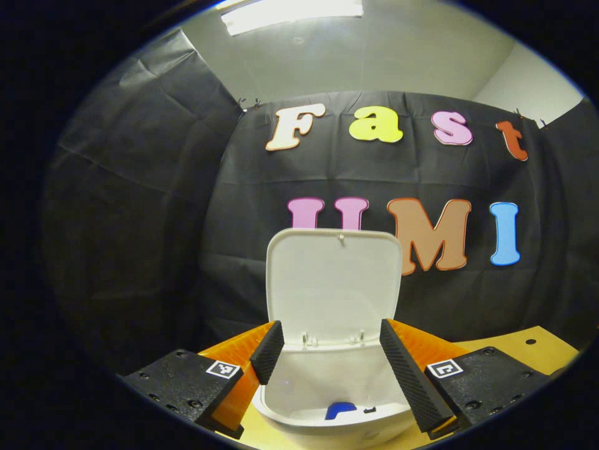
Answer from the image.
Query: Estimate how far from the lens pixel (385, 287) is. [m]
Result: 0.245 m
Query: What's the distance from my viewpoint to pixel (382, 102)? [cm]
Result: 70.5 cm
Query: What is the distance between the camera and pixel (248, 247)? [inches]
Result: 31.3 in
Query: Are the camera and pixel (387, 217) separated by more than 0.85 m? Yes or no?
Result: no
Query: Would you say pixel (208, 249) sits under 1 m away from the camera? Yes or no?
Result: yes
